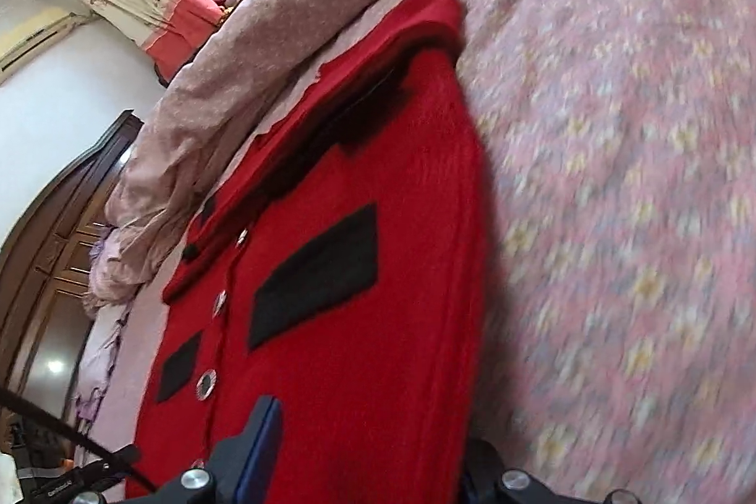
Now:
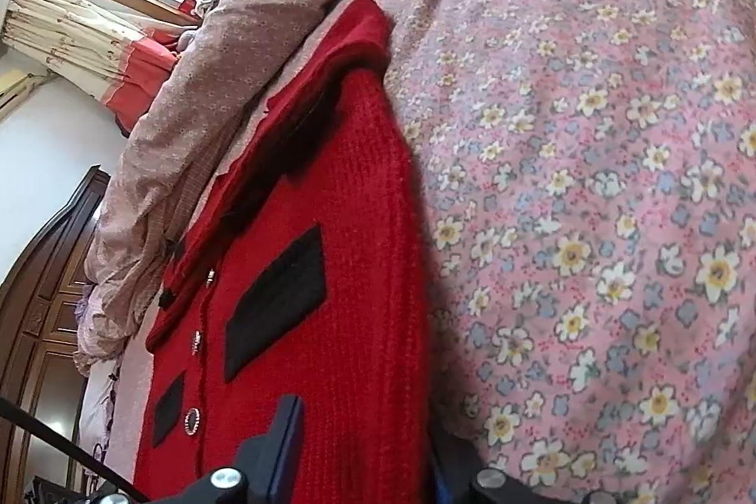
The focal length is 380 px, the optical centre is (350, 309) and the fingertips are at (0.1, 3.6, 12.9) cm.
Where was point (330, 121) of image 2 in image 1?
[394, 98]
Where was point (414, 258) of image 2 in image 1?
[478, 260]
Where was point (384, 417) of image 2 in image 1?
[426, 418]
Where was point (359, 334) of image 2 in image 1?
[409, 327]
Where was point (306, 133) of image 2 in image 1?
[367, 107]
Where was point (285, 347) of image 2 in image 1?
[322, 325]
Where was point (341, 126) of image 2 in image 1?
[408, 105]
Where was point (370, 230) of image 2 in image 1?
[432, 220]
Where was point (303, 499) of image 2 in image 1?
[323, 488]
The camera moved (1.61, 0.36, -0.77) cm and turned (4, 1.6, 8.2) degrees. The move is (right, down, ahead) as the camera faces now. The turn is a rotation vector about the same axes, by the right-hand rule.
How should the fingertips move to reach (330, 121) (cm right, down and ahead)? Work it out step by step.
Match in image 1: (394, 98)
Lens distortion: too large to triangulate
Depth ~ 21.5 cm
Right of the camera ~ -1.3 cm
Down from the camera ~ -11.7 cm
From the fingertips = (right, down, depth) - fingertips = (-1.3, -11.7, 21.5) - (0.1, 3.6, 12.9) = (-1.4, -15.3, 8.6) cm
Between the fingers? no
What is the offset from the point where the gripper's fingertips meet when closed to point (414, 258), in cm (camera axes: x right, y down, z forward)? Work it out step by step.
Match in image 1: (478, 260)
Lens distortion: too large to triangulate
Depth ~ 12.0 cm
Right of the camera = (x - centre x) * depth / focal length = (414 - 350) * 12.0 / 380 = 2.0 cm
Down from the camera = (y - centre y) * depth / focal length = (258 - 309) * 12.0 / 380 = -1.6 cm
From the fingertips = (right, down, depth) - fingertips = (2.0, -1.6, 12.0) - (0.1, 3.6, 12.9) = (1.9, -5.2, -0.9) cm
Between the fingers? no
